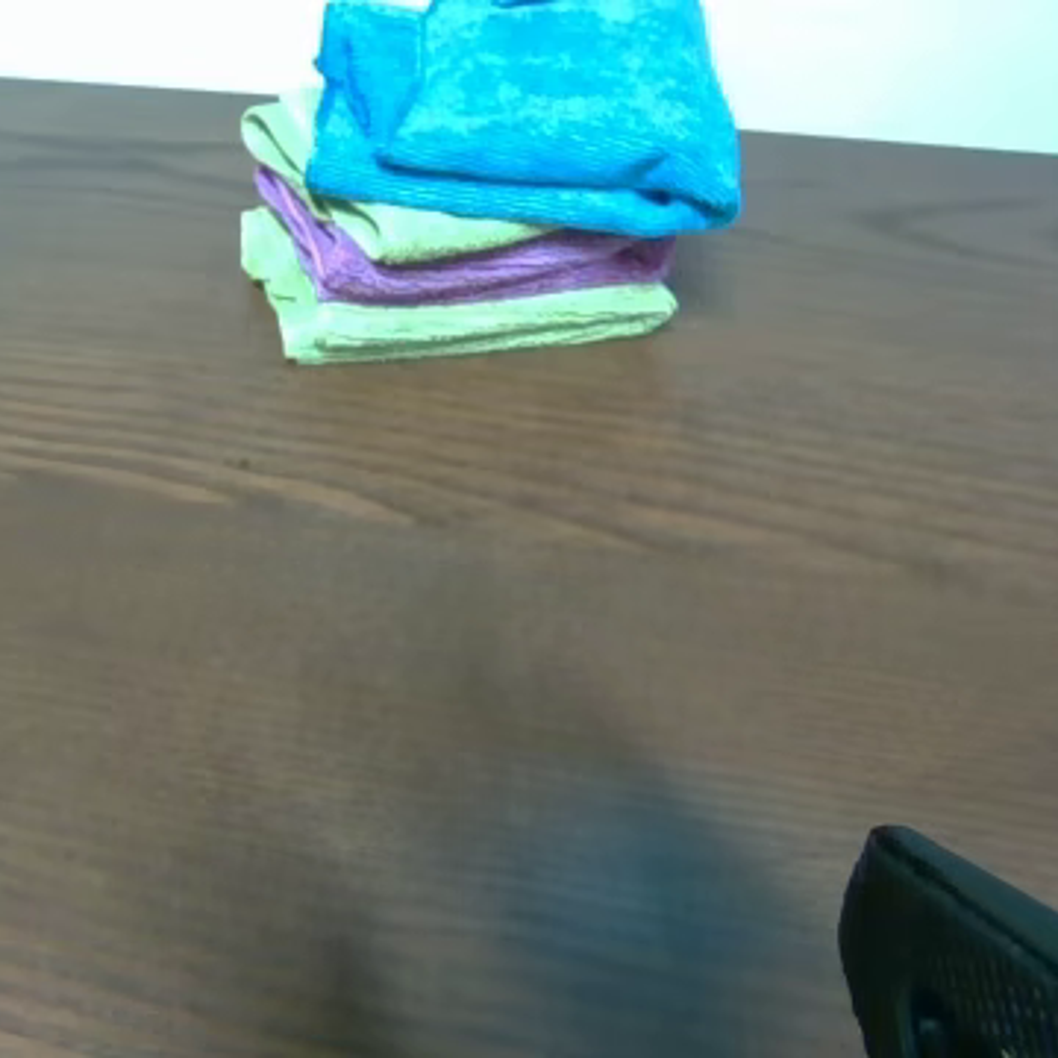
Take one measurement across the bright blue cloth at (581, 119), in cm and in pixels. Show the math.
Real size: about 14.4 cm
Opposite edges: (318, 119), (730, 119)
Apparent size = 730 - 318 = 412 px
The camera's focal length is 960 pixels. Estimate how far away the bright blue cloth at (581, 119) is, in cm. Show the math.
Distance = focal length * real size / apparent size = 960 * 14.4 / 412 = 33.6 cm
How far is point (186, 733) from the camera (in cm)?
25.8
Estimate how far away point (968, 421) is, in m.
0.36
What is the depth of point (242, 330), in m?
0.39
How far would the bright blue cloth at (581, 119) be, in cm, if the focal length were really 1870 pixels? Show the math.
Distance = focal length * real size / apparent size = 1870 * 14.4 / 412 = 65.4 cm
